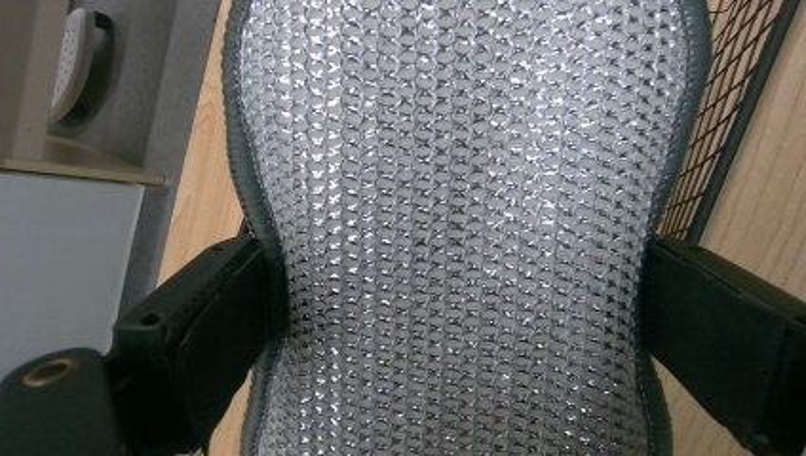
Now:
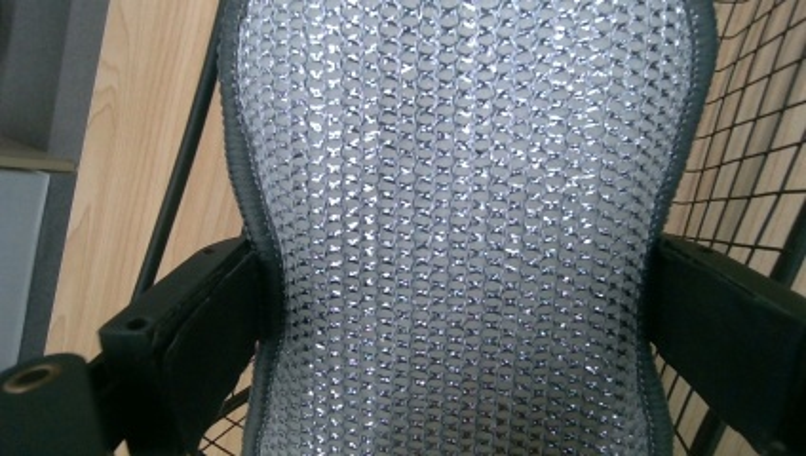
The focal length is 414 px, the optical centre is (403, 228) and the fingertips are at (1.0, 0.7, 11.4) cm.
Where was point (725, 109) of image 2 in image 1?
[714, 113]
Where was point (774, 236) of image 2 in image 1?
[732, 236]
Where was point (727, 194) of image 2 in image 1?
[704, 189]
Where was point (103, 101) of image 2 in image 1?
[204, 113]
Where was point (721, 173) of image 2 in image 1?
[703, 169]
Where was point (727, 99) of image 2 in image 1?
[716, 105]
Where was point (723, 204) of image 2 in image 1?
[699, 201]
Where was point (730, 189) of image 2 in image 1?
[708, 183]
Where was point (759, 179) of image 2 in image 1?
[730, 167]
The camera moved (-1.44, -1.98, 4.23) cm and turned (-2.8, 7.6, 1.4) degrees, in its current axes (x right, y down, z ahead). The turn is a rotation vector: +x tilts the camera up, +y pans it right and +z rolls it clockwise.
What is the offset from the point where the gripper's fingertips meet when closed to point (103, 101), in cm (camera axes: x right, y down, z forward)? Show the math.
Match in image 1: (204, 113)
Lens distortion: small, but there's too little parallax to triangulate reliably
Depth by eye ≈ 26.6 cm
Right of the camera ≈ -19.5 cm
Down from the camera ≈ -8.3 cm
From the fingertips = (right, down, depth) − fingertips = (-19.5, -8.3, 26.6) − (1.0, 0.7, 11.4) = (-20.5, -9.0, 15.2) cm
If I closed now, would that point be between the fingertips? no
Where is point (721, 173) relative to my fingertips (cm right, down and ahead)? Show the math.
Match in image 1: (703, 169)
Lens distortion: small
Corrected for the turn = (703, 169) rotated by (2.8, -7.6, -1.4) degrees = (627, 148)
Disparity in x = 627 − 721 = -94 px
Pixels from centre = 627 − 403 = 224 px
Depth = (focal length × move right − pixels from centre × move ahead) / disparity = (414 × (-1.44) − 224 × 4.23) / (-94) = (-596.16 − 947.52) / (-94) = -1543.68 / (-94) = 16.4 cm
Right of the camera = (x − centre x) × depth / focal length = (721 − 403) × 16.4 / 414 = 12.6 cm
Down from the camera = (y − centre y) × depth / focal length = (173 − 228) × 16.4 / 414 = -2.2 cm
From the fingertips = (right, down, depth) − fingertips = (12.6, -2.2, 16.4) − (1.0, 0.7, 11.4) = (11.6, -2.9, 5.0) cm
If I closed now, would that point be between the fingertips? no
